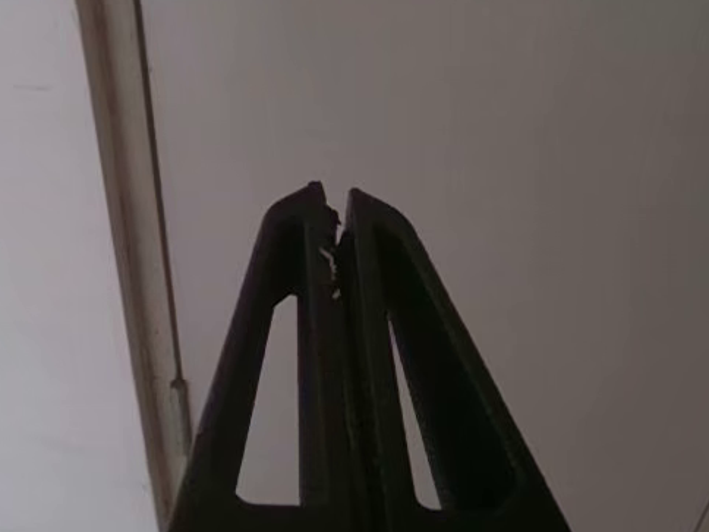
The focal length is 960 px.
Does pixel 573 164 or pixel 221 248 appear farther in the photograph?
pixel 221 248

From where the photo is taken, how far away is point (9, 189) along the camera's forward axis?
691 mm

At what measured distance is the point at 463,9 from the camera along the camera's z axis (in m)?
0.612

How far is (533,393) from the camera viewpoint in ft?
2.751

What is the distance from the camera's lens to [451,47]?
0.630 meters

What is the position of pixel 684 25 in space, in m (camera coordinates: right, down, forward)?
(0.201, -0.148, 0.612)

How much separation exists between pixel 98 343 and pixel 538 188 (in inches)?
14.96

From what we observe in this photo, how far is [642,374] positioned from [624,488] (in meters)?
0.153

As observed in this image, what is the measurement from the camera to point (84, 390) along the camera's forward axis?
2.747 feet

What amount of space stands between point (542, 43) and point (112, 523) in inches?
26.04

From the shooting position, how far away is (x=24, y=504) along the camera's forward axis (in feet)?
3.177

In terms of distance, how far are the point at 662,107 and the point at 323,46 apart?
0.226 meters

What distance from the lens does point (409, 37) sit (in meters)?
0.627

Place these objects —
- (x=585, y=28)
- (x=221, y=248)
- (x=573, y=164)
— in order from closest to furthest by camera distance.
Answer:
(x=585, y=28), (x=573, y=164), (x=221, y=248)

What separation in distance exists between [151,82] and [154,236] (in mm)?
143

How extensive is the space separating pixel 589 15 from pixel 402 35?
0.380ft

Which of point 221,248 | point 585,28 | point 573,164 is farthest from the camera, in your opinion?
point 221,248

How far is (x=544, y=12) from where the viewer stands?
61.1cm

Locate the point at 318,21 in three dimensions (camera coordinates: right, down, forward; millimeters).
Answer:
(-24, -159, 623)

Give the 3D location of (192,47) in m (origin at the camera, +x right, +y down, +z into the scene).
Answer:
(-0.111, -0.149, 0.642)

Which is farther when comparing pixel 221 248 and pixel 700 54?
pixel 221 248

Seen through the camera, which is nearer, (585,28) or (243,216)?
(585,28)

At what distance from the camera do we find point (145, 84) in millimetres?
664
